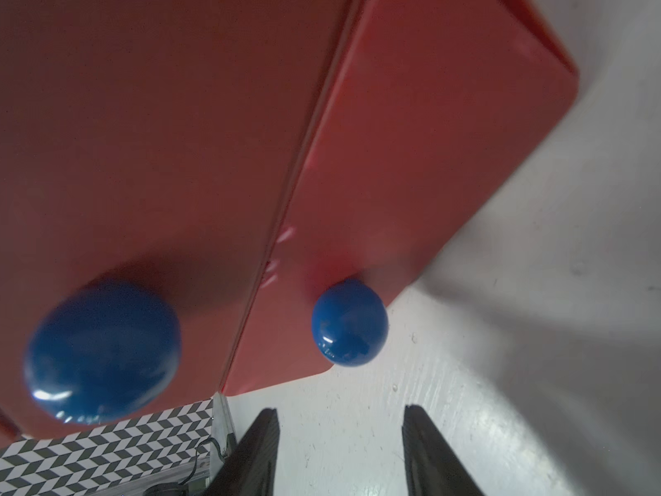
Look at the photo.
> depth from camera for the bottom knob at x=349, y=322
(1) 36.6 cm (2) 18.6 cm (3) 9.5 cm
(3)
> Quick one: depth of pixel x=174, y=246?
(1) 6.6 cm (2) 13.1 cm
(1)
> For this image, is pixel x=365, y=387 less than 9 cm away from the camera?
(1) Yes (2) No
(2)
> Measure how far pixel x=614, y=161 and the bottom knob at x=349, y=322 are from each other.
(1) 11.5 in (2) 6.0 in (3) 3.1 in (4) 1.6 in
(3)
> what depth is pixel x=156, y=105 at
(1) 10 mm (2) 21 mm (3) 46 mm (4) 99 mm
(3)
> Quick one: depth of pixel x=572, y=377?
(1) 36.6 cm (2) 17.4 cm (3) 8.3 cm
(3)
